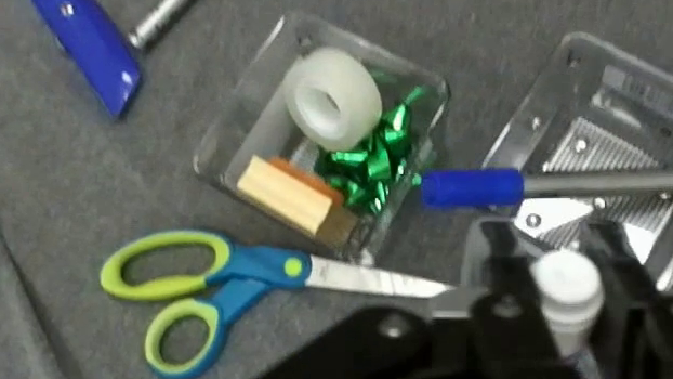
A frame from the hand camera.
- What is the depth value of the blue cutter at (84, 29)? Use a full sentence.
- The estimated depth of the blue cutter at (84, 29) from the camera is 20.3 inches.
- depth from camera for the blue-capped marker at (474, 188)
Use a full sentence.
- The photo places the blue-capped marker at (474, 188) at a depth of 13.9 inches.
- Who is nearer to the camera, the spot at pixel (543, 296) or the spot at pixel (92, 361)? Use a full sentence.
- Of the spot at pixel (543, 296) and the spot at pixel (92, 361), the one in front from the camera's view is the spot at pixel (543, 296).
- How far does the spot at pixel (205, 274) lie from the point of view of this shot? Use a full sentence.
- Measured from the camera, the spot at pixel (205, 274) is 18.0 inches away.
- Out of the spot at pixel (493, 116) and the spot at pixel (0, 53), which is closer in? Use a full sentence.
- Between the spot at pixel (493, 116) and the spot at pixel (0, 53), the one closer to the camera is the spot at pixel (493, 116).
